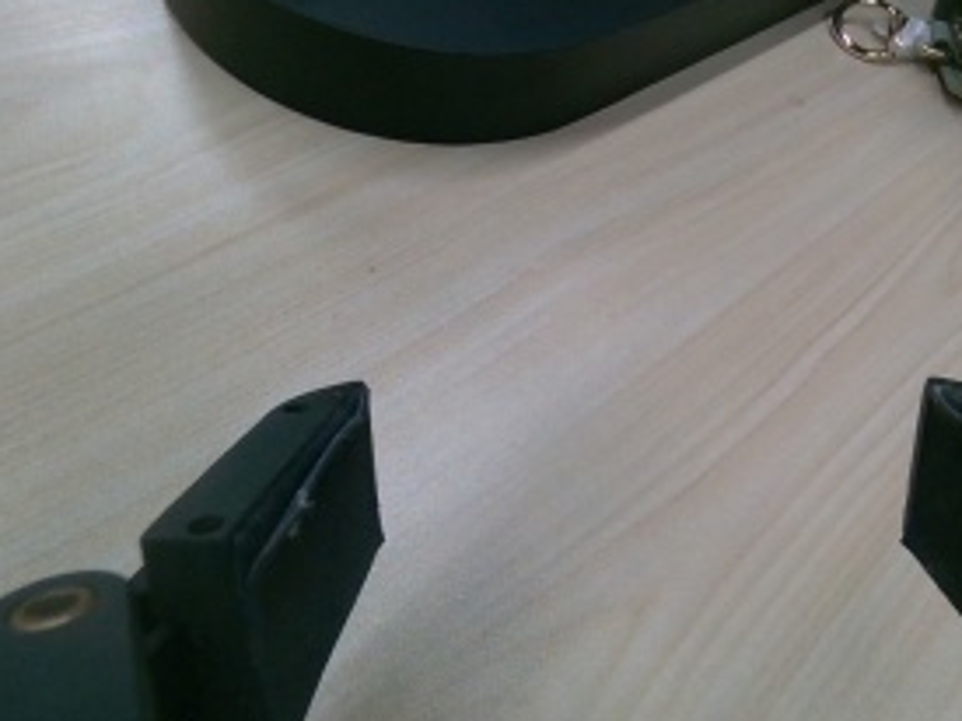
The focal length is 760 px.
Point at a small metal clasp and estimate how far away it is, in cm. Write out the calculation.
Location: (907, 36)
Edge pixels: (830, 29), (932, 29)
Size in pixels = 932 − 830 = 102 px
Actual size ≈ 3.7 cm
Distance from the camera = focal length × actual size / size in pixels = 760 × 3.7 / 102 = 27.6 cm
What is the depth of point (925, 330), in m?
0.214
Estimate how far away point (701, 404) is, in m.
0.183
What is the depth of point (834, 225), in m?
0.228
